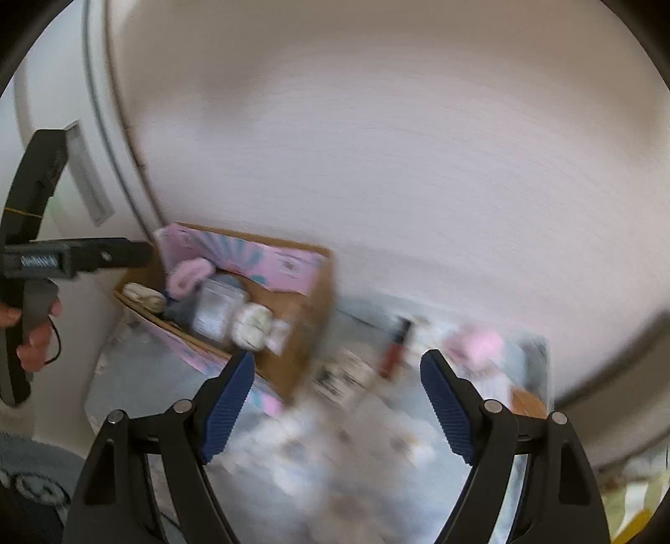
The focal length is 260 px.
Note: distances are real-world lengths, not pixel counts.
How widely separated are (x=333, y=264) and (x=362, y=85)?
0.706ft

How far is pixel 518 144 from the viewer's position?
14.6 cm

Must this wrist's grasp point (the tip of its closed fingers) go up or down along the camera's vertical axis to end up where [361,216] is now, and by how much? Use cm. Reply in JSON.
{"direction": "up", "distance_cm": 10.8}

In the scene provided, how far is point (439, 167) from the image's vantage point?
19.8 cm

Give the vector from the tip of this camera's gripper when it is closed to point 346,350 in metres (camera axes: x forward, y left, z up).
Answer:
(0.168, -0.013, -0.045)

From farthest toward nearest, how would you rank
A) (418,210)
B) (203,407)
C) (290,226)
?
1. (290,226)
2. (418,210)
3. (203,407)

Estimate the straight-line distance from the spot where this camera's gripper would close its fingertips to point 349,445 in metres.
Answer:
0.173

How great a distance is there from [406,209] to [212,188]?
0.914 ft

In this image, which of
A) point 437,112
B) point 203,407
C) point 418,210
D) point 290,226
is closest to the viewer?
point 203,407

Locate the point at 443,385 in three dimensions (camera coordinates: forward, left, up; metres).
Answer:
(0.084, -0.040, -0.038)

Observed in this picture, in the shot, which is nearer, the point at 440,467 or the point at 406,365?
the point at 440,467

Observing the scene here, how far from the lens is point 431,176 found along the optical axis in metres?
0.207

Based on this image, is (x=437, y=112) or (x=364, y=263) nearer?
(x=437, y=112)

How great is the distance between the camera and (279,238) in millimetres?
352

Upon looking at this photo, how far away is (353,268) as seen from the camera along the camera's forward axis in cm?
33.3

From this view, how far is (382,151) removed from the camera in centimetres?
21.1

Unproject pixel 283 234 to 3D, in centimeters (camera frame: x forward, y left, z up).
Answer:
(34.3, 6.9, 6.5)

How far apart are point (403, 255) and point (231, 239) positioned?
0.793 ft

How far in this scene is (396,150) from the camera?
0.205 metres

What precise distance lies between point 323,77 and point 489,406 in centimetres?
25.7

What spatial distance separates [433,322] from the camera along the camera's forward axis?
32.3cm

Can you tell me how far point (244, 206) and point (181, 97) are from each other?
194 mm

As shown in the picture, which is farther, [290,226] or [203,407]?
[290,226]

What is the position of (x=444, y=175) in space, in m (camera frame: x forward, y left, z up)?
(0.201, -0.098, 0.095)

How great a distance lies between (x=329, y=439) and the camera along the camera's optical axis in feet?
0.786

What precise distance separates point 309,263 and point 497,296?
239mm

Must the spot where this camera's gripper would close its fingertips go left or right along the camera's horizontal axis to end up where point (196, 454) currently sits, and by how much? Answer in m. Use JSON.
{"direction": "left", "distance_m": 0.039}
